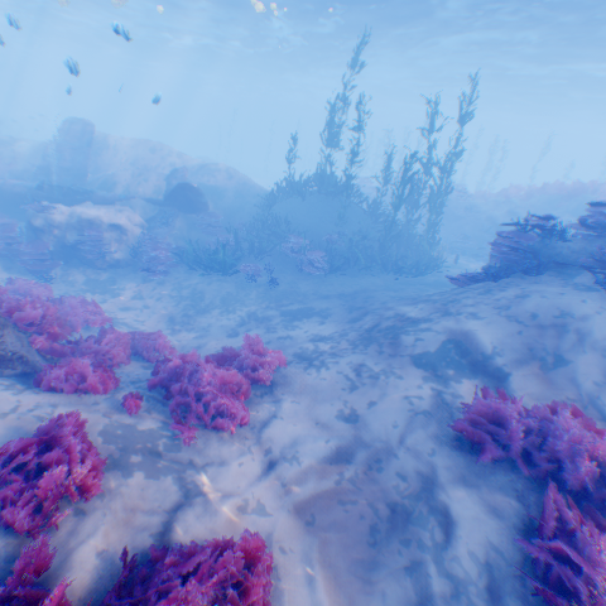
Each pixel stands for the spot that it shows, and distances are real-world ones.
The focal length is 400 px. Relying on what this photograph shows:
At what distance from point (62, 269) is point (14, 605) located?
14.1 metres

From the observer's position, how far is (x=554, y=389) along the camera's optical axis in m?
6.86

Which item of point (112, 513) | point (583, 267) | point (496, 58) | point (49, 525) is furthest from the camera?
point (496, 58)

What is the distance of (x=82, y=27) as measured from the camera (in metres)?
38.8

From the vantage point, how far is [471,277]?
10669 mm

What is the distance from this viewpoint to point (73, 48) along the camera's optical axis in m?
51.9

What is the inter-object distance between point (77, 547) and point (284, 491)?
2574 millimetres

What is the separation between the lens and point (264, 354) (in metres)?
8.74

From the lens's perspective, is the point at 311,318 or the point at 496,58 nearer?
the point at 311,318

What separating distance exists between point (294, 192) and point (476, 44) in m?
21.4

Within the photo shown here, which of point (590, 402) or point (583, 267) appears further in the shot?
point (583, 267)

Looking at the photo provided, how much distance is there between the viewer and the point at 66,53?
57.1 m

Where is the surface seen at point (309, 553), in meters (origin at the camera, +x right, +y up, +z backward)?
(0.06, -2.85, -4.76)

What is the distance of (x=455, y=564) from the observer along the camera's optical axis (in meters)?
4.67

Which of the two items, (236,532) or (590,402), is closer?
(236,532)

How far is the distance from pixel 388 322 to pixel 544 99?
47.6 meters

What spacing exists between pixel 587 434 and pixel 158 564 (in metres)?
5.15

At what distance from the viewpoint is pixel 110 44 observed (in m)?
46.0

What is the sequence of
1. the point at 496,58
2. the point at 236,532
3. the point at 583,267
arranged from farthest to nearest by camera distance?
the point at 496,58
the point at 583,267
the point at 236,532

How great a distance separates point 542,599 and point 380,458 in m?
2.13

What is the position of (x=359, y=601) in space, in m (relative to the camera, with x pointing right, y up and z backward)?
(0.56, -3.07, -4.36)

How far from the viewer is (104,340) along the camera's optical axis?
26.9 ft

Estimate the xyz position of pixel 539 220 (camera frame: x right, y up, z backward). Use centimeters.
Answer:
(574, 205, -1030)
